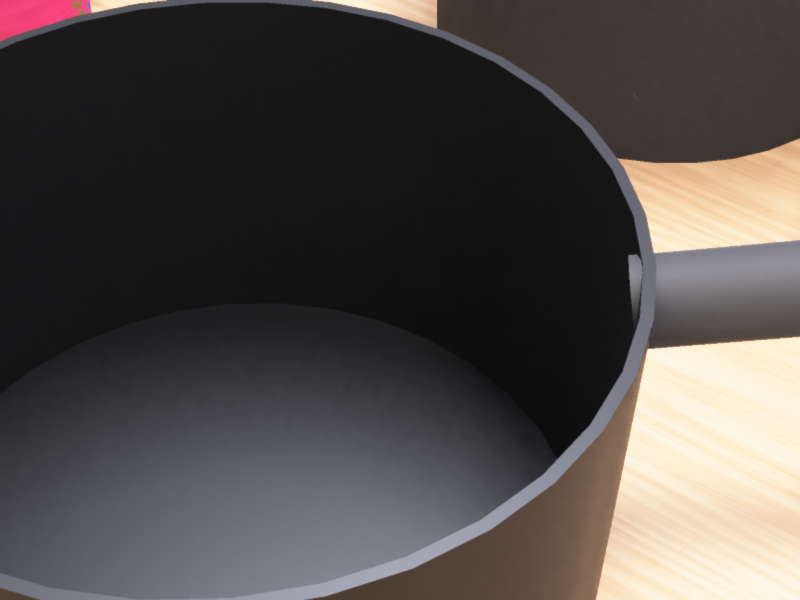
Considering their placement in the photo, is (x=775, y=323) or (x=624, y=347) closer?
(x=775, y=323)

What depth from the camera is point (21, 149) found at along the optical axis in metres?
0.443

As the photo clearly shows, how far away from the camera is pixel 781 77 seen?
55.1 cm

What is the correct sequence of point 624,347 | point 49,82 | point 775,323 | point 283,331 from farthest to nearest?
point 283,331 → point 49,82 → point 624,347 → point 775,323

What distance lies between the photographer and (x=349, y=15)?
434 millimetres

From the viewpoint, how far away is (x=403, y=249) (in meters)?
0.482

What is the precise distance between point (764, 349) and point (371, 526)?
14.2cm

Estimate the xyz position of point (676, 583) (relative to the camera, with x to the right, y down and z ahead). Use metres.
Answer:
(0.075, 0.077, 0.442)

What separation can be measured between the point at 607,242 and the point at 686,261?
38mm

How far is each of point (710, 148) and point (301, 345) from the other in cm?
16.8

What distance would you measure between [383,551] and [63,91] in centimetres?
15.3

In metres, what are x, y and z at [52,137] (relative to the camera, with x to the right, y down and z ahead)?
(-0.096, -0.045, 0.447)

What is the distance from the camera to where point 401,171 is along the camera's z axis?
0.463 meters

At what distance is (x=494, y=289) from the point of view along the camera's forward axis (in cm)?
46.6

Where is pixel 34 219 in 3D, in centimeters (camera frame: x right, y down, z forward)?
(-10.4, -2.3, 45.9)

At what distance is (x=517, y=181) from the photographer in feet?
1.424

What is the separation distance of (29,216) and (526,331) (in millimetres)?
145

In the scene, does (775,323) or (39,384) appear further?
(39,384)

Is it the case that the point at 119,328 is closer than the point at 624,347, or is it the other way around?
the point at 624,347

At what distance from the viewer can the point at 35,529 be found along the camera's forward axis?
0.448 metres

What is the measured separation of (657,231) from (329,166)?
130 millimetres

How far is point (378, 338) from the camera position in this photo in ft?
1.645

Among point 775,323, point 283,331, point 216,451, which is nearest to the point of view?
point 775,323
